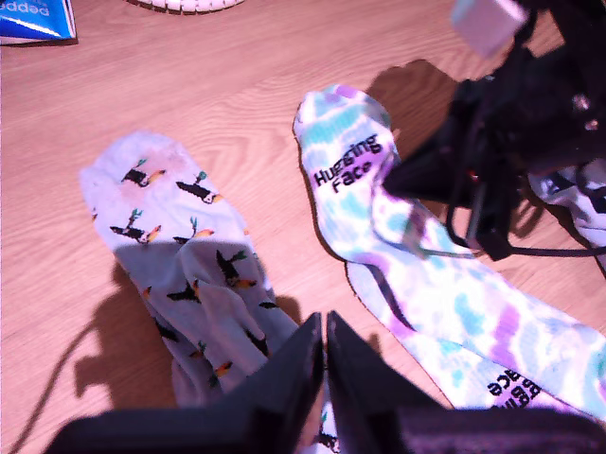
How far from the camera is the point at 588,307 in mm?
328

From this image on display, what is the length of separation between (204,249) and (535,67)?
0.205 meters

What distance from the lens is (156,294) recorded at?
0.249m

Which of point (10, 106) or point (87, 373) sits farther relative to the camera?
point (10, 106)

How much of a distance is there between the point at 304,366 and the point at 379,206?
0.709 feet

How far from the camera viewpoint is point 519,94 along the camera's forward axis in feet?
0.698

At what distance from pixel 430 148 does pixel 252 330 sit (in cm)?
15.7

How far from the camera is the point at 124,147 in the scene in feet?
0.924

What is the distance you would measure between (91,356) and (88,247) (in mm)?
71

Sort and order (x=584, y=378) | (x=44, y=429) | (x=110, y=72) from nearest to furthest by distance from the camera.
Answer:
(x=44, y=429), (x=584, y=378), (x=110, y=72)

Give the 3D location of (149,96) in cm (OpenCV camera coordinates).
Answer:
(-12.4, -10.5, 33.4)

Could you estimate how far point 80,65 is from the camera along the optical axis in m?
0.334

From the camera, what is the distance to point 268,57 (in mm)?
365

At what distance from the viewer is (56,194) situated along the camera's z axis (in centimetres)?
29.5

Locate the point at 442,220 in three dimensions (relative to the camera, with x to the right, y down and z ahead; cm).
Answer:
(10.4, -0.9, 33.4)

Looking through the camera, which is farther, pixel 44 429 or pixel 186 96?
pixel 186 96

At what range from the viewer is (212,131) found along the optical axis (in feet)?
1.089

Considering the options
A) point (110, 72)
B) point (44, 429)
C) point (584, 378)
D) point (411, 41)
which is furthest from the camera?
point (411, 41)

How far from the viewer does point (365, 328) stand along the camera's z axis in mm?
296

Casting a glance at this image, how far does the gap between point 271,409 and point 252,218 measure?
0.789 ft

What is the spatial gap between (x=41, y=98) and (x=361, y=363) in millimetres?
332

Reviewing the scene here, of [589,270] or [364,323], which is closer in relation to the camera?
[364,323]

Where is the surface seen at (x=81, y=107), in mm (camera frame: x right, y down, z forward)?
(-170, -93, 322)
